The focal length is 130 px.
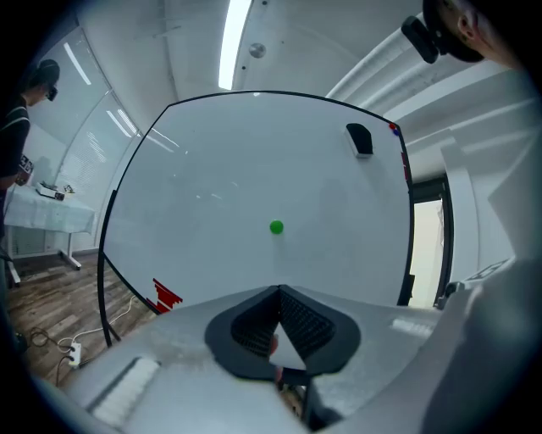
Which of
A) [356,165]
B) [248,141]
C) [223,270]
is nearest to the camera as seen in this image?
[223,270]

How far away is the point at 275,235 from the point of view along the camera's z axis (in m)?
0.279

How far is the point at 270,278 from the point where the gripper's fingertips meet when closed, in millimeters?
169

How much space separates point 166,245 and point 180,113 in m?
0.605

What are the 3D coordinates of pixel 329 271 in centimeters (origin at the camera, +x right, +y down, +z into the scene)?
(12.4, 11.5, 25.4)

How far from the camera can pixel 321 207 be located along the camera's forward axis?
0.933 feet

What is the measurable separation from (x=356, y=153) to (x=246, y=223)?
0.347m

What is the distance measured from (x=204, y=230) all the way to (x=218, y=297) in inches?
6.47

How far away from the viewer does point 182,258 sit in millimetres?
282

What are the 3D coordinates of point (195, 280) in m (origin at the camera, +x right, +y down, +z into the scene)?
(-0.192, 0.151, 0.270)

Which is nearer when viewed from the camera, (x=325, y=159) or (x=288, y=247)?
(x=288, y=247)

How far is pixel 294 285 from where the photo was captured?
10.00 inches

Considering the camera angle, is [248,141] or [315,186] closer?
[315,186]

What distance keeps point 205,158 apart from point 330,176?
1.179ft

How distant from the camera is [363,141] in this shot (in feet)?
0.920

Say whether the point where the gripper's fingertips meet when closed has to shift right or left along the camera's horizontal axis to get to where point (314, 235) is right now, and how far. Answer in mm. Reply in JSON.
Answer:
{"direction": "right", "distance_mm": 83}

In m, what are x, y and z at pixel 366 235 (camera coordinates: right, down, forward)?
(0.221, 0.039, 0.263)

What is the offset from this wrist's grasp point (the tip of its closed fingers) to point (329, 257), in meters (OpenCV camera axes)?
(0.114, 0.031, 0.151)

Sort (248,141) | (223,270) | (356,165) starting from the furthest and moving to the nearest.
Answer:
(248,141)
(356,165)
(223,270)

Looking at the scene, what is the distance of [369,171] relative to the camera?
294 millimetres

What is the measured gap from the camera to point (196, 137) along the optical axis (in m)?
0.365

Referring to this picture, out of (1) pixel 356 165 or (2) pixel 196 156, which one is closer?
(1) pixel 356 165

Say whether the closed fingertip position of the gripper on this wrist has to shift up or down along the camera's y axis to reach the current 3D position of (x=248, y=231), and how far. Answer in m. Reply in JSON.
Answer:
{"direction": "up", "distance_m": 0.024}

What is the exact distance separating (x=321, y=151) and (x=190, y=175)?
384 millimetres

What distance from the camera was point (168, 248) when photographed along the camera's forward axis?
291 millimetres

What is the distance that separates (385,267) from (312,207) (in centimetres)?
24.1

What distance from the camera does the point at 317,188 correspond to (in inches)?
11.57
